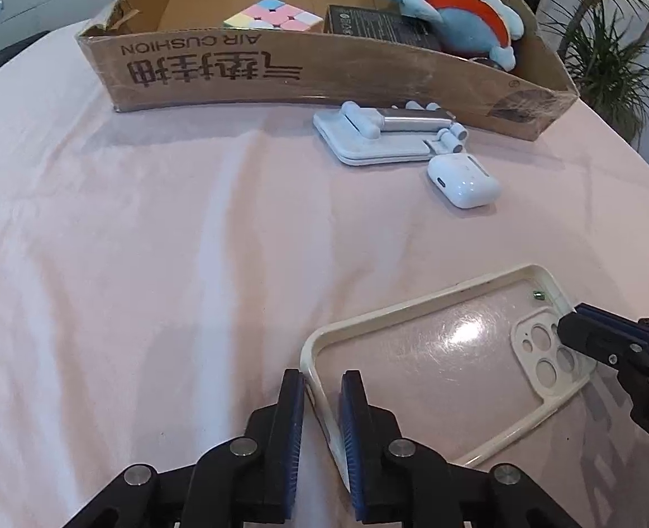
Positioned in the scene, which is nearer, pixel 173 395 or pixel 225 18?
pixel 173 395

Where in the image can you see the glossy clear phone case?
(451, 362)

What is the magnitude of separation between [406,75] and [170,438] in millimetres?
268

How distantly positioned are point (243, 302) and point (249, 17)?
0.716 ft

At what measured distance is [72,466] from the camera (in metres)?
0.089

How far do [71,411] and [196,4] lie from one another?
0.403m

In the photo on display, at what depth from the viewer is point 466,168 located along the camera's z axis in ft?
0.671

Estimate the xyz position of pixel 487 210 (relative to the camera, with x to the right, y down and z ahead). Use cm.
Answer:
(10.8, -3.7, 21.1)

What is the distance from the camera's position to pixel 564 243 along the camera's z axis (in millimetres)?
210

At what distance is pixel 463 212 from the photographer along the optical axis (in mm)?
205

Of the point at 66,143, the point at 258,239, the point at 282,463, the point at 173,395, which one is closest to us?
the point at 282,463

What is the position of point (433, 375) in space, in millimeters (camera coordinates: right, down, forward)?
(46, 46, 135)

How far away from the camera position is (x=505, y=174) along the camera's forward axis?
0.815ft

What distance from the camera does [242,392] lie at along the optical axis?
0.122m

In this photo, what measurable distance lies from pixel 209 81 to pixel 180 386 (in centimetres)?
21.3

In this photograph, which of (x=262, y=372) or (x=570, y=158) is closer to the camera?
(x=262, y=372)

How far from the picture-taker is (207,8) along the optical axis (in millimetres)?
289

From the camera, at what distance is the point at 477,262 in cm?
18.0
